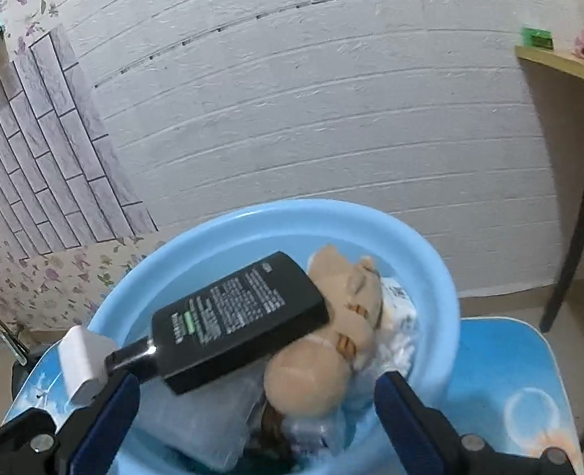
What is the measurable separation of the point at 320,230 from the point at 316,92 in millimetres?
411

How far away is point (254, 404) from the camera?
0.524 feet

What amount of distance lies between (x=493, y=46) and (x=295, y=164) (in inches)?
19.31

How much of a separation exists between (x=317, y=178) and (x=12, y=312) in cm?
148.5

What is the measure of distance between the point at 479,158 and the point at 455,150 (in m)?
0.063

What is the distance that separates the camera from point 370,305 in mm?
181

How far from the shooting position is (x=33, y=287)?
0.991m

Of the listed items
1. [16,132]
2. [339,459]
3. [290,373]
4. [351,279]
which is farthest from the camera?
[16,132]

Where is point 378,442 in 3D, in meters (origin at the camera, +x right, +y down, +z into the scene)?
(0.036, 0.079, 0.110)

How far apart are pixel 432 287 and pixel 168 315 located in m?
0.149

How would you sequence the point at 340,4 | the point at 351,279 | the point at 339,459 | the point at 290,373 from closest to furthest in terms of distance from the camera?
the point at 339,459, the point at 290,373, the point at 351,279, the point at 340,4

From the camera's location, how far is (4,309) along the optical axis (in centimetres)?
111.8

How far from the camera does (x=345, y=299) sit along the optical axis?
0.175 meters

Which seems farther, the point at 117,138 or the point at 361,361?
the point at 117,138

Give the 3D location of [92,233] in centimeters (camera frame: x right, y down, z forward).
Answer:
(-56.0, -2.5, 82.2)

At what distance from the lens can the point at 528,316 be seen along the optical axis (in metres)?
0.800

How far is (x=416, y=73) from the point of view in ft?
1.784

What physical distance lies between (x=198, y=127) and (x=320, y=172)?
0.878 ft

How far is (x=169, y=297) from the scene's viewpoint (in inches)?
10.88

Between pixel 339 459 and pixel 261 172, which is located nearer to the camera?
pixel 339 459

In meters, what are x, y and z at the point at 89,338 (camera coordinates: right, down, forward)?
(-0.123, 0.059, 0.169)

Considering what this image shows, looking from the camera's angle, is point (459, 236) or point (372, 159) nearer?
point (372, 159)

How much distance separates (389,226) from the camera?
234 mm
